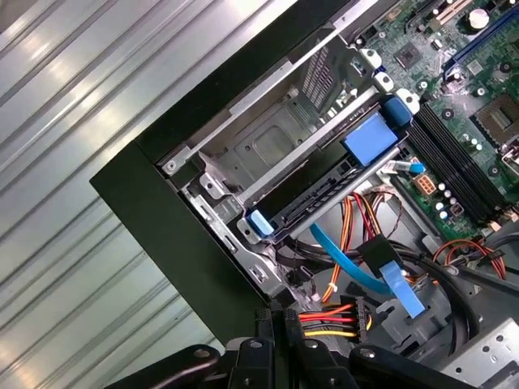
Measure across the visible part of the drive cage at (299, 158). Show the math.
Physical size: about 13.9 cm
Opposite edges: (212, 233), (392, 80)
Size in the image = sqrt((392 - 212)^2 + (233 - 80)^2) = 236 px
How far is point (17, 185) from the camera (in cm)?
36.3
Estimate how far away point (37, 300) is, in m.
0.366
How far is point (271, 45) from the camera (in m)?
0.177
